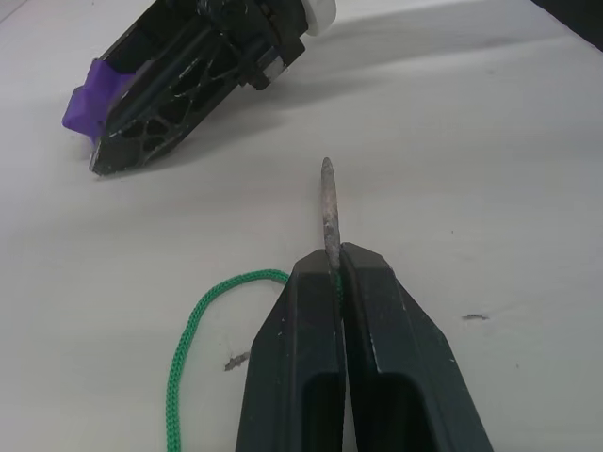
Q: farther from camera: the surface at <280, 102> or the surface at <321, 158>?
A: The surface at <280, 102>
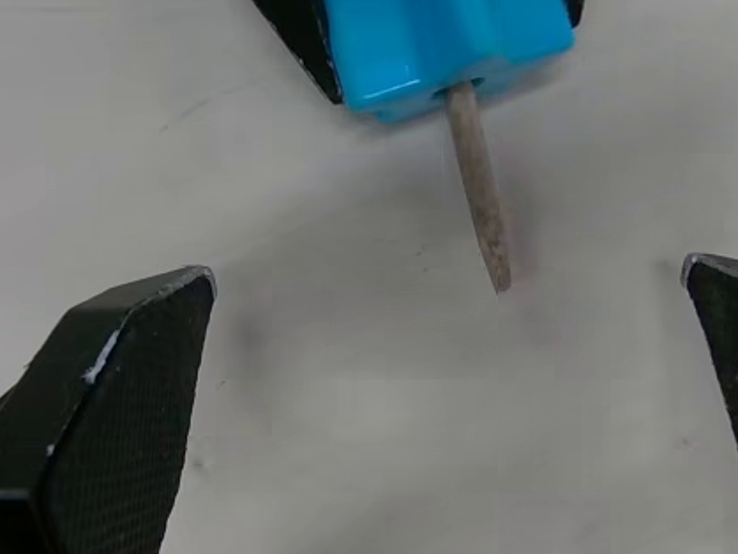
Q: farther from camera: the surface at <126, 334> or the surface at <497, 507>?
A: The surface at <497, 507>
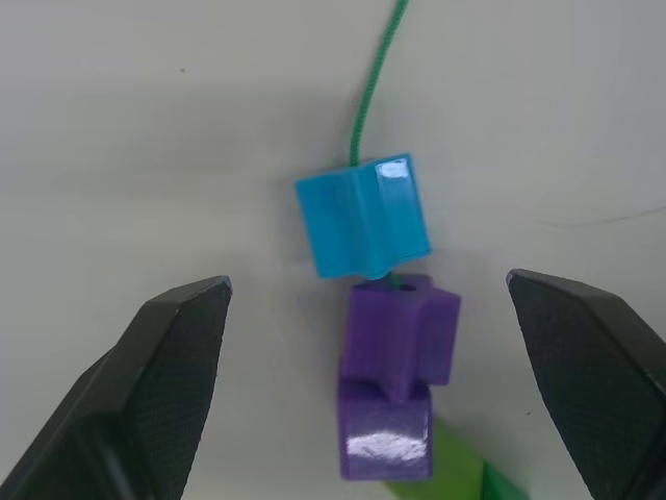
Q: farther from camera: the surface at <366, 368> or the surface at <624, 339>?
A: The surface at <366, 368>
